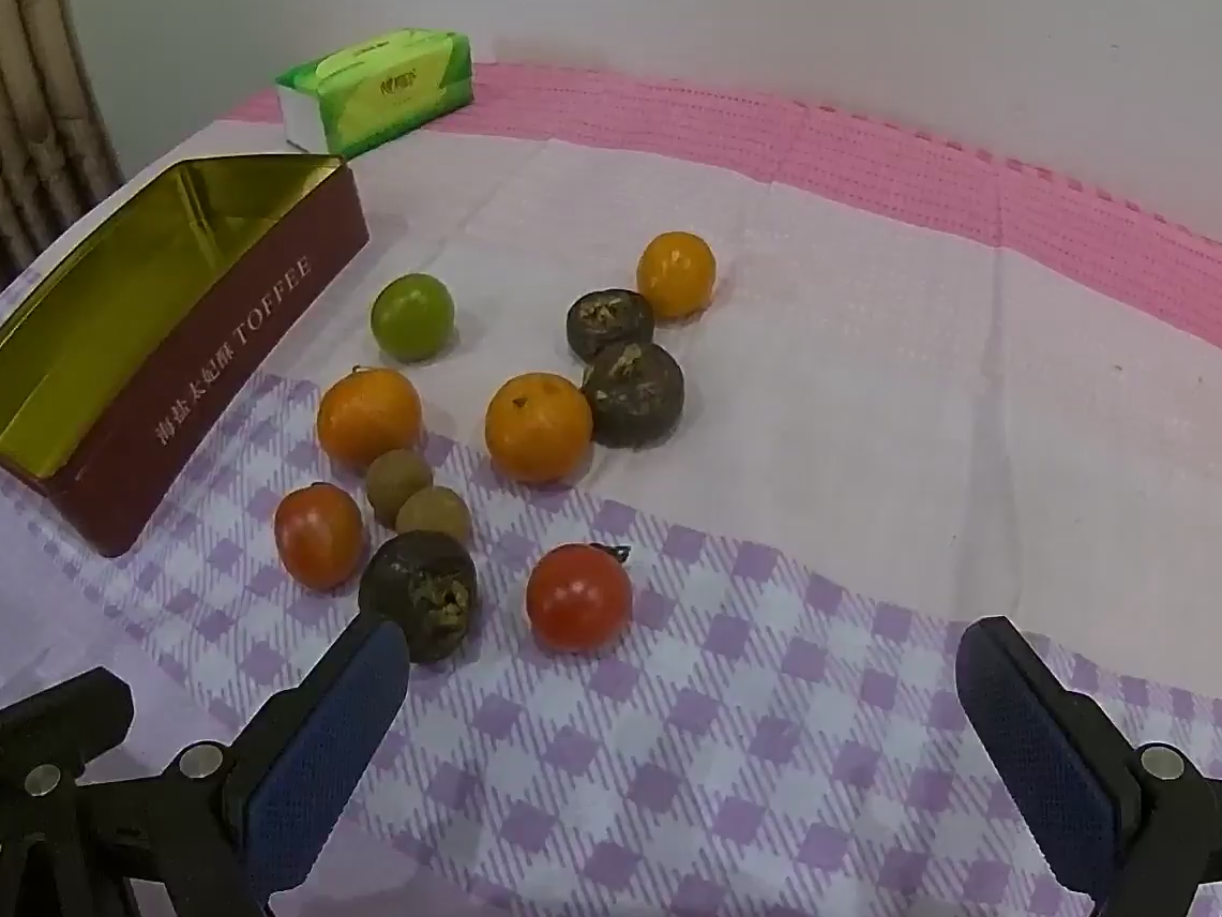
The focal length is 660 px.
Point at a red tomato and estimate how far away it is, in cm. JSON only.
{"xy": [579, 589], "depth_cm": 18.2}
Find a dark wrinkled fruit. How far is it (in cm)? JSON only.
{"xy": [419, 580], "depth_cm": 17.1}
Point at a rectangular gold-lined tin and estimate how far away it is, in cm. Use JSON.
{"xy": [116, 366], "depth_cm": 26.6}
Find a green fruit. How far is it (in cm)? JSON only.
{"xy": [412, 314], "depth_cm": 25.6}
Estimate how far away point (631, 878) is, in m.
0.151
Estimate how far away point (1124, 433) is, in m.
0.263
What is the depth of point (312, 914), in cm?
13.1
